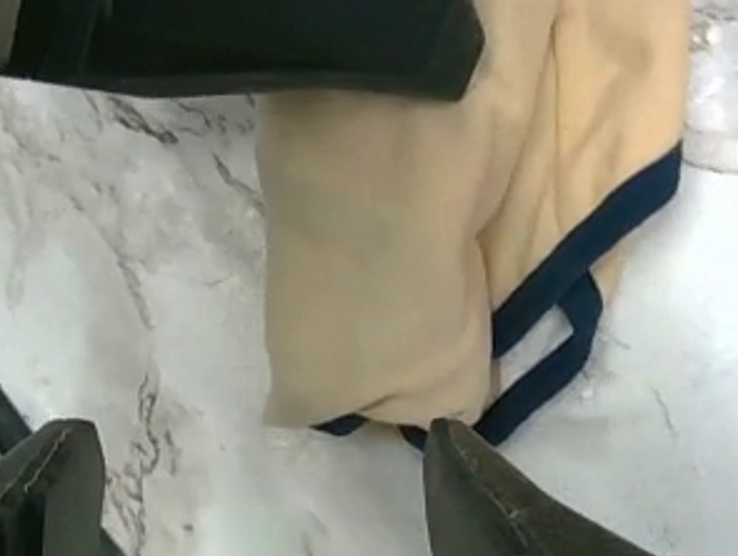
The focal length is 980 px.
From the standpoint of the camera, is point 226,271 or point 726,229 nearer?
point 726,229

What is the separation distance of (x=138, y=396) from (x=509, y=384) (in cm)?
8.3

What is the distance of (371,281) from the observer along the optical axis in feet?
0.607

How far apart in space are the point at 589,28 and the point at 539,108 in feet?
0.058

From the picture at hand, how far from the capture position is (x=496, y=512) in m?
0.102

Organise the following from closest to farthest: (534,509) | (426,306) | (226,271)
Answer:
(534,509) → (426,306) → (226,271)

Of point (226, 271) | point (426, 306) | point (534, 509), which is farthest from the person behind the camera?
point (226, 271)

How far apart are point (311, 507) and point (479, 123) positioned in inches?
3.44

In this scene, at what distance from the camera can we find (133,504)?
0.219 meters

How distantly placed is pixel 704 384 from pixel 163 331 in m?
0.113

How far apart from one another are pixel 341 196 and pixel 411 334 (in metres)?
0.029

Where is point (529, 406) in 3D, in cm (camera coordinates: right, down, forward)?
(3.1, 2.5, 19.5)

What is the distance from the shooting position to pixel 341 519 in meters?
0.207

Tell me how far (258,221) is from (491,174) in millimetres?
53

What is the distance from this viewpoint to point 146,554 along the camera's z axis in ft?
0.714

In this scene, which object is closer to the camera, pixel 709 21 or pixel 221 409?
pixel 709 21

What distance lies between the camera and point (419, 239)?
0.183 meters

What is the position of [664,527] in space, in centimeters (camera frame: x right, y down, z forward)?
(5.7, 4.8, 19.2)

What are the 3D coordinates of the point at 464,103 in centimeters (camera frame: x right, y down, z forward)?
(1.7, -3.2, 18.5)

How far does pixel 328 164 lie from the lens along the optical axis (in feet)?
0.601

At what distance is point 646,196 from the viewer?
18.3cm

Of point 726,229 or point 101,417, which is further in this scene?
point 101,417

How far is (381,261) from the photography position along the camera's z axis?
0.184 m
